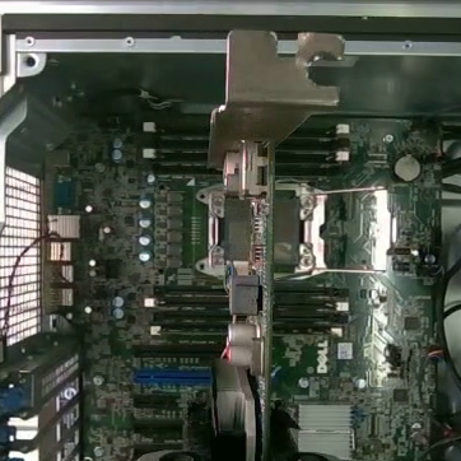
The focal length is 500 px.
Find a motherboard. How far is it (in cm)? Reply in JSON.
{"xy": [147, 270], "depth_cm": 40.0}
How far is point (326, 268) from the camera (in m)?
0.390
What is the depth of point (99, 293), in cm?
40.0
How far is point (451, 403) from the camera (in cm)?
40.4
